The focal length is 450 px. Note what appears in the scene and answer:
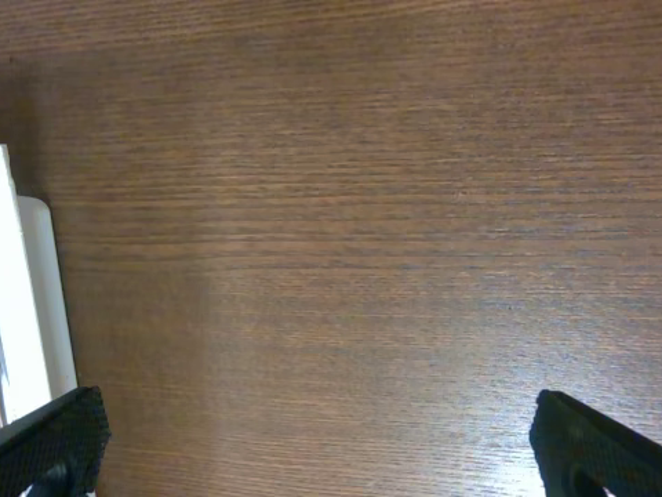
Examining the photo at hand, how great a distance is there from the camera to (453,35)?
177 mm

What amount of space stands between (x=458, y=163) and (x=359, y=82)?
2.09 inches

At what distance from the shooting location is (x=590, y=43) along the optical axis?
0.171 meters

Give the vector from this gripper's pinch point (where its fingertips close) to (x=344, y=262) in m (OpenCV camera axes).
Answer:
(0.009, -0.028, 0.105)

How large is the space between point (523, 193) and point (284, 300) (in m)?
0.112

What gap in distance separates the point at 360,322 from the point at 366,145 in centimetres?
7.8

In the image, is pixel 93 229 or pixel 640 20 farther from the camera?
pixel 93 229

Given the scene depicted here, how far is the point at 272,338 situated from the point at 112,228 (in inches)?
3.72

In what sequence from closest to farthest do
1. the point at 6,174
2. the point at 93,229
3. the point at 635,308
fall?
the point at 6,174 < the point at 635,308 < the point at 93,229

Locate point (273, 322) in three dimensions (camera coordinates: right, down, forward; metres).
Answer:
(-0.027, 0.035, 0.210)

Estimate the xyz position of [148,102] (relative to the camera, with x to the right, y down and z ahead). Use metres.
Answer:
(-0.083, -0.066, 0.199)

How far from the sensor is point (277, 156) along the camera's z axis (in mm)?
195

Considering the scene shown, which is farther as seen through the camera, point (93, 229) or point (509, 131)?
point (93, 229)

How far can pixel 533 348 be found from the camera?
7.69 inches

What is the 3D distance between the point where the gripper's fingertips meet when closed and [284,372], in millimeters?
123

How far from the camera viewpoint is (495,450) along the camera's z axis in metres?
0.206

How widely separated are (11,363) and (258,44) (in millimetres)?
167

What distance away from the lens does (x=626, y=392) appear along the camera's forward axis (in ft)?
0.634

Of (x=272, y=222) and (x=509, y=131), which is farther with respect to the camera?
(x=272, y=222)

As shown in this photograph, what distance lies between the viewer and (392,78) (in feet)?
0.601

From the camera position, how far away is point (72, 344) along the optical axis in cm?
22.9

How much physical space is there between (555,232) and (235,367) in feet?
0.512

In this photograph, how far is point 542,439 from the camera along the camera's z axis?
0.305 ft

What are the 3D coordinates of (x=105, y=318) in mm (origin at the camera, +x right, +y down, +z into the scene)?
(-115, 35, 223)

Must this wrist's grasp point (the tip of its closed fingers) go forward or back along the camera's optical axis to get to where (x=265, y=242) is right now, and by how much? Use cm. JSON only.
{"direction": "forward", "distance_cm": 10.9}

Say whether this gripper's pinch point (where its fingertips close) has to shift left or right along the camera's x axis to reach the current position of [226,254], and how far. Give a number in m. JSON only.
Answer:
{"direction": "left", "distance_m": 0.045}

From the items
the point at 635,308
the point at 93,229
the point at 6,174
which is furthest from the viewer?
the point at 93,229
